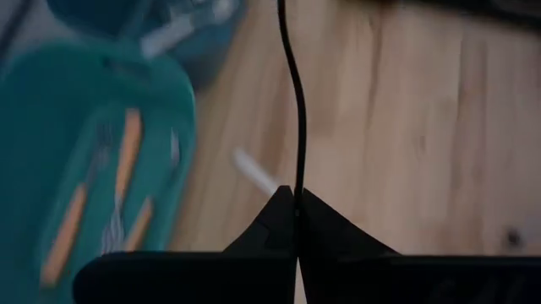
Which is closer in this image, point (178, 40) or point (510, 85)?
point (178, 40)

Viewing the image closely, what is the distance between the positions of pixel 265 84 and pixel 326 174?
0.159m

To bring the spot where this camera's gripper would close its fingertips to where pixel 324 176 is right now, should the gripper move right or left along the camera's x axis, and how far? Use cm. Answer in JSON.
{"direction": "right", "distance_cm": 6.1}

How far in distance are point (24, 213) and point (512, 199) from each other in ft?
2.073

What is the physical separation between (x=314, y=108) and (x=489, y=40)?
1.082ft

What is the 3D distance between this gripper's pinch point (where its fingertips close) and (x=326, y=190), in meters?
0.274

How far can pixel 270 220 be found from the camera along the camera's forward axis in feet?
0.242

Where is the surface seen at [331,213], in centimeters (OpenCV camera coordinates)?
(1.7, 1.7, 8.0)

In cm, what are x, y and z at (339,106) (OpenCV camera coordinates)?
(9.9, -7.1, 40.4)

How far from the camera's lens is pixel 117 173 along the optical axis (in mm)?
355

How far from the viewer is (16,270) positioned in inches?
11.79

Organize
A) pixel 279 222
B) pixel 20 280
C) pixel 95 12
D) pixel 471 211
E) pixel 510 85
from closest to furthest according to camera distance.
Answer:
pixel 279 222, pixel 20 280, pixel 95 12, pixel 471 211, pixel 510 85

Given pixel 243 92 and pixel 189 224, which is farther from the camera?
pixel 243 92

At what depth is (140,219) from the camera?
0.337 metres

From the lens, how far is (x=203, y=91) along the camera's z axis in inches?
15.53

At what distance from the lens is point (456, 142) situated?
1.331 feet

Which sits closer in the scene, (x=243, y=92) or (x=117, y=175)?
(x=117, y=175)

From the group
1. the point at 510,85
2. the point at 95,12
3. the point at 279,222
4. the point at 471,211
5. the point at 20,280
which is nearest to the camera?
the point at 279,222

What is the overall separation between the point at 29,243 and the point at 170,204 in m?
0.160

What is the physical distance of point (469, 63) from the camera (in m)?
0.439

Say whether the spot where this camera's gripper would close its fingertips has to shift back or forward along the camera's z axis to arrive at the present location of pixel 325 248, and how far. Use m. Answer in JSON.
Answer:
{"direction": "back", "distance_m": 0.045}

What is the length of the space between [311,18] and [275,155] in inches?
9.24

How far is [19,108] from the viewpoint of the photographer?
27.8 cm

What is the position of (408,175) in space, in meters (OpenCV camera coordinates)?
(0.194, 0.029, 0.388)

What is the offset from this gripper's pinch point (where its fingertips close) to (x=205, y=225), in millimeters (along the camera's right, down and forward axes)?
(-96, 73, 243)

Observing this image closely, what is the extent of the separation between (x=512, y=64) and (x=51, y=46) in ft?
2.101

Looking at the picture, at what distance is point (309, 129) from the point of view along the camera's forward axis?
0.393 m
